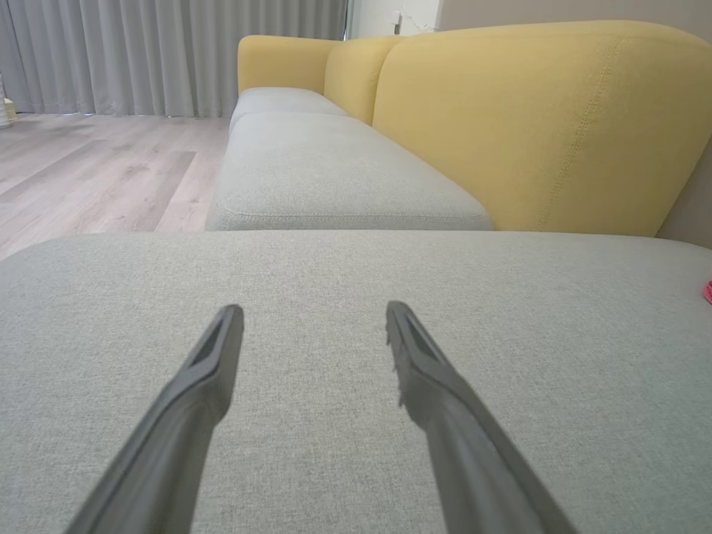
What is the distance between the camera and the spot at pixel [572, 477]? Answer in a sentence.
The camera sees the spot at pixel [572, 477] at a depth of 22.3 cm.
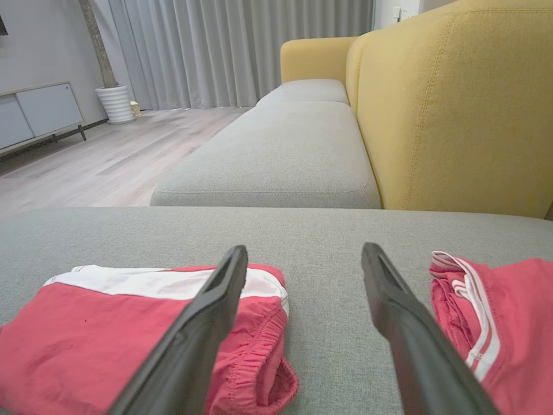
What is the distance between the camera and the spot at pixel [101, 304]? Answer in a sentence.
The camera sees the spot at pixel [101, 304] at a depth of 28.7 cm.
